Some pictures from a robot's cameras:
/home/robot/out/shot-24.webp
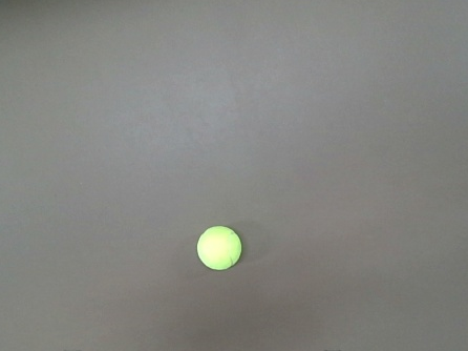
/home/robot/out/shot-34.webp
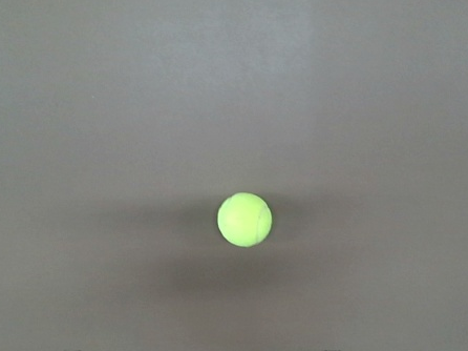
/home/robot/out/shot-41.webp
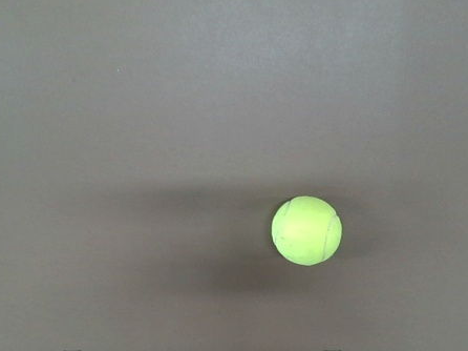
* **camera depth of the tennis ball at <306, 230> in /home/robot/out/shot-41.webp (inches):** 14.6
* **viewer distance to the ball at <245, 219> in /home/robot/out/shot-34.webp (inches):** 18.9
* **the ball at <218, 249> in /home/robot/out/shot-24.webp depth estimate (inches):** 23.4
